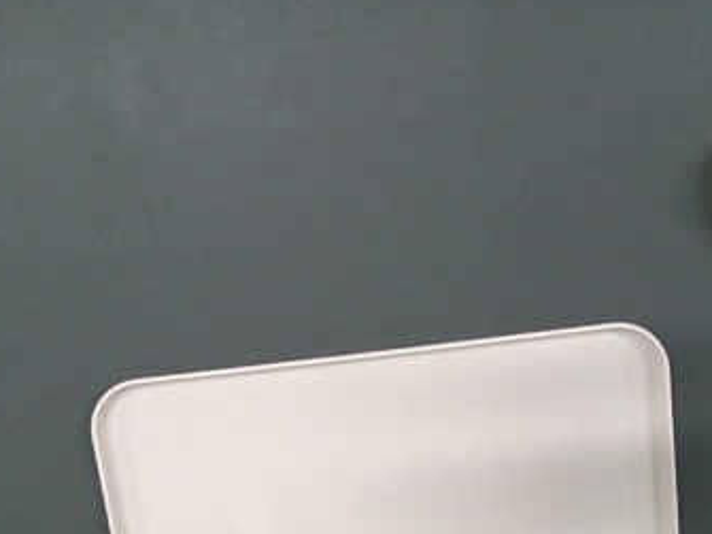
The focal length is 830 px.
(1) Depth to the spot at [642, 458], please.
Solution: 53.4cm
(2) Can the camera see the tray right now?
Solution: yes
